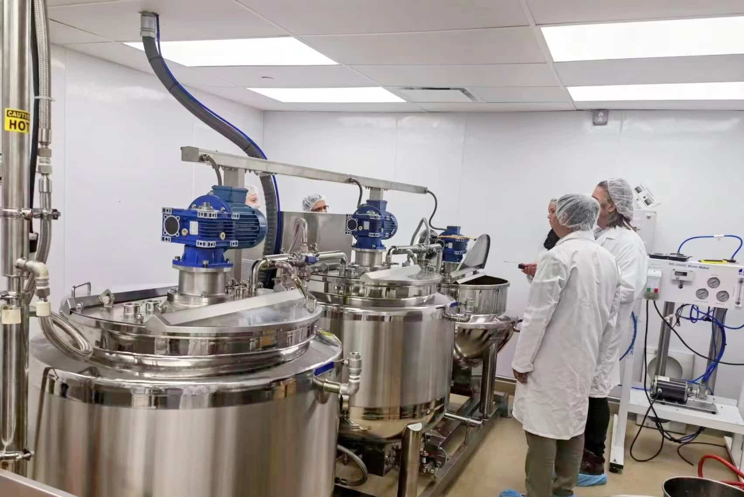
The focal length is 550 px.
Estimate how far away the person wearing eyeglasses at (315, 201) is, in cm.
422.7
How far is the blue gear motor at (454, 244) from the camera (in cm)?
326.8
